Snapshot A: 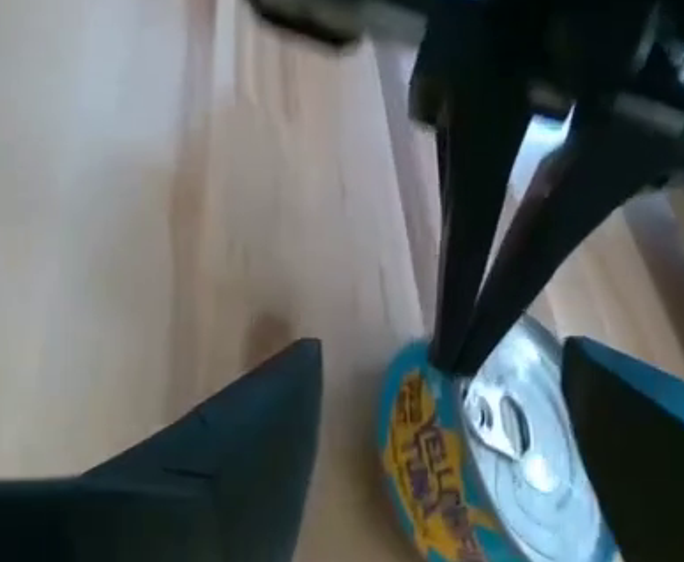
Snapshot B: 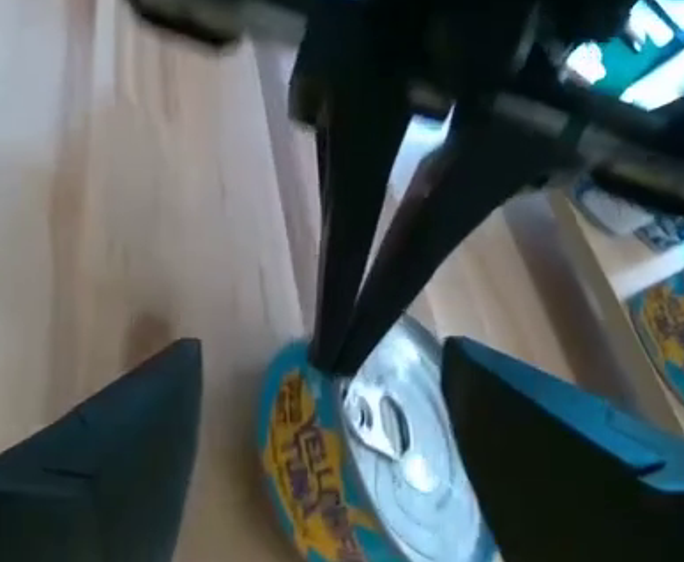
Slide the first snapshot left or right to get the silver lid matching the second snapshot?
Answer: left
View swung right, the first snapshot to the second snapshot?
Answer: yes
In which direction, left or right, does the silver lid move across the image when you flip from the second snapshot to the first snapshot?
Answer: right
